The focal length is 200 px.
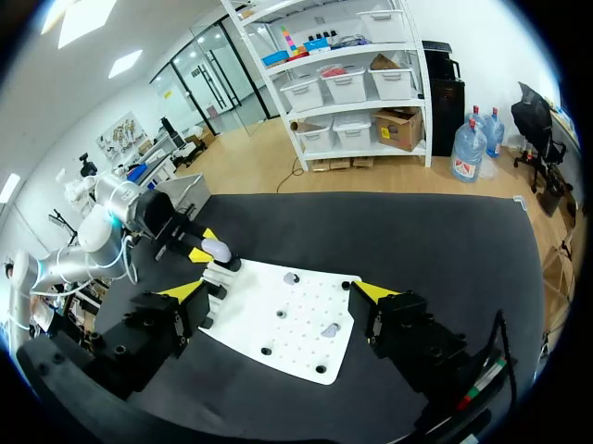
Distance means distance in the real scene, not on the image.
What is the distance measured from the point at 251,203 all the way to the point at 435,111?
5.133 ft

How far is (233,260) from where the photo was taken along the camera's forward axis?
1.087ft

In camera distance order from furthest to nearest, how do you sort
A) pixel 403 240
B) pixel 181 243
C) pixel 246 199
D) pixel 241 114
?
pixel 241 114 → pixel 246 199 → pixel 181 243 → pixel 403 240

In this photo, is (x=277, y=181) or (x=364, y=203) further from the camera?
(x=277, y=181)

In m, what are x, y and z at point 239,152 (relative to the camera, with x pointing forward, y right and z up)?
(2.765, -0.681, 0.949)

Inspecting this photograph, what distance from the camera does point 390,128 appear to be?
4.024ft

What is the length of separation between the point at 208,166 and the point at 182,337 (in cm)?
320.6

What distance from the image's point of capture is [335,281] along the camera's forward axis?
0.27 meters

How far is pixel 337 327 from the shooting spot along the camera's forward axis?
0.706ft

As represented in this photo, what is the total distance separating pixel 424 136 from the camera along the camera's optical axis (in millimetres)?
1194

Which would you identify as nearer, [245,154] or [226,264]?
[226,264]

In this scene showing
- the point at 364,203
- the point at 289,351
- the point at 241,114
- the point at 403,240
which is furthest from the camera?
the point at 241,114

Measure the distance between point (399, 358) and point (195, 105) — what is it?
4.79 m

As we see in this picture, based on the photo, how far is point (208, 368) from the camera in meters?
0.23

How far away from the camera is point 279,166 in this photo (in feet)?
6.74

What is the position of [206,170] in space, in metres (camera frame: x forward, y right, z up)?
(2.824, -1.228, 0.702)

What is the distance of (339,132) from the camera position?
1.41m

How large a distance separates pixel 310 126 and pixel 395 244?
149.2 centimetres

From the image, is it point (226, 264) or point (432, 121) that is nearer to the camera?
point (226, 264)

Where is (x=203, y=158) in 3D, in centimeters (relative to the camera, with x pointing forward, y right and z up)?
(329.6, -151.0, 105.6)

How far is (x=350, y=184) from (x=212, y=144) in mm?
3175

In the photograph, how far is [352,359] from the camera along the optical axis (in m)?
0.18

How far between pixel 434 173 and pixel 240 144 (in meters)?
2.73
